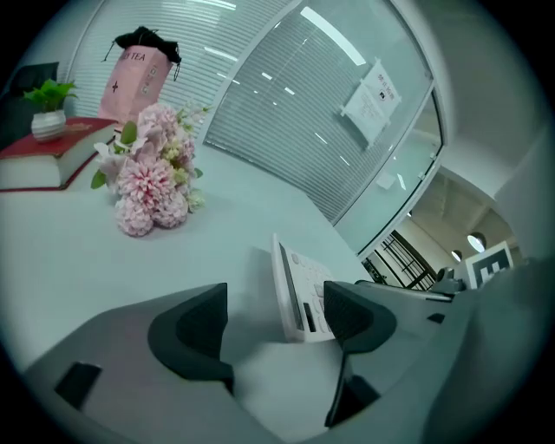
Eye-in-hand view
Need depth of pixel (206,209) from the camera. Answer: 0.204m from the camera.
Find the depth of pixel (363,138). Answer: About 0.668m from the camera.
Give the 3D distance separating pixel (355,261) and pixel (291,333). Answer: Roughly 0.364m.
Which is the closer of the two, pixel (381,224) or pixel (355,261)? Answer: Going with pixel (355,261).
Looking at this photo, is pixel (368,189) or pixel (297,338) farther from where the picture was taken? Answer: It's pixel (368,189).
